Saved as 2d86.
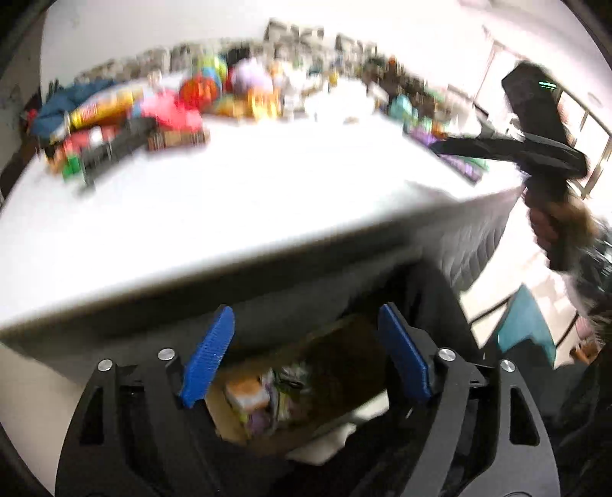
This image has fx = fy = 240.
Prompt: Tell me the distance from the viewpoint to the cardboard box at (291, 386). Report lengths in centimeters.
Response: 60.5 centimetres

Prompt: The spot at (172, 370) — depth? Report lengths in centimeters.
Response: 6.5 centimetres

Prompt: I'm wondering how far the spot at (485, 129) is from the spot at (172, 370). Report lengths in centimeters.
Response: 79.3 centimetres

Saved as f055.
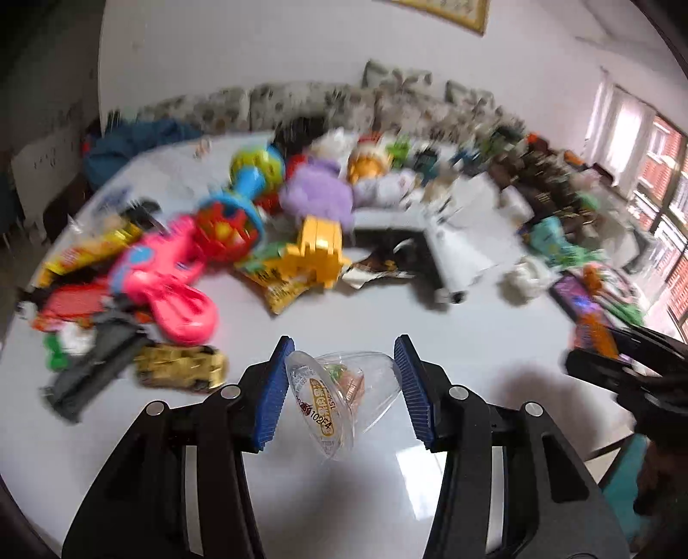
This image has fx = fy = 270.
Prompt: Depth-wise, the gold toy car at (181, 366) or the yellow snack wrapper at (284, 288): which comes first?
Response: the gold toy car

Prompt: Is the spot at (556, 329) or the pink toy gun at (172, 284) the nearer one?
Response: the pink toy gun at (172, 284)

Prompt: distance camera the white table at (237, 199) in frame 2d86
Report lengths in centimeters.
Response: 17.0 centimetres

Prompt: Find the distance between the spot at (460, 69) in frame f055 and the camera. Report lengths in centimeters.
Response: 146.0 centimetres

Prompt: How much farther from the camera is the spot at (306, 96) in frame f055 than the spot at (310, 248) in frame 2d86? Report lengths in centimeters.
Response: 113.3 centimetres

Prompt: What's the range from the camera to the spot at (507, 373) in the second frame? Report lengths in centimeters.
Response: 17.0 centimetres

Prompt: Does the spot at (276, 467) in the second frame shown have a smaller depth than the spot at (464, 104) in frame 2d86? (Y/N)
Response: Y

